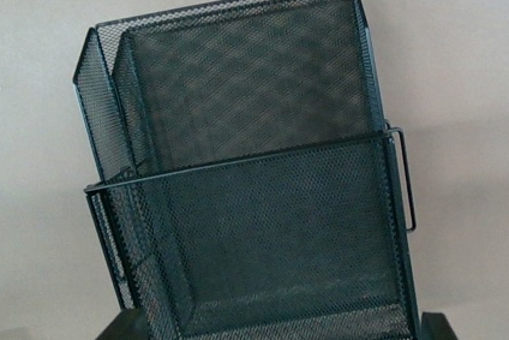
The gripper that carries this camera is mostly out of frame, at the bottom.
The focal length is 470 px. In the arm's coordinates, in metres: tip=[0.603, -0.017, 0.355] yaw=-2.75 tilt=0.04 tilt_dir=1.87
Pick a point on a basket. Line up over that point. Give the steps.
Basket: at (247, 195)
Going straight down, the gripper lands at: (307, 157)
Gap right in the picture ≈ -0.067 m
Gap up in the picture ≈ -0.043 m
Picture right, in the arm's axes = (cos(yaw), sin(yaw)) = (cos(-2.75), sin(-2.75)) = (-0.924, -0.382)
Picture up, in the arm's axes = (-sin(yaw), cos(yaw)) = (0.382, -0.924)
Move = gap right × picture right + gap up × picture up = -0.067 × (-0.924, -0.382) + (-0.043) × (0.382, -0.924) = (0.045, 0.065) m
New position = tip + move = (0.603, -0.017) + (0.045, 0.065) = (0.648, 0.048) m
Length of the move = √(0.045² + 0.065²) = 0.079 m
Already lined up (within 0.02 m)? 0.079 ≥ 0.02, so no
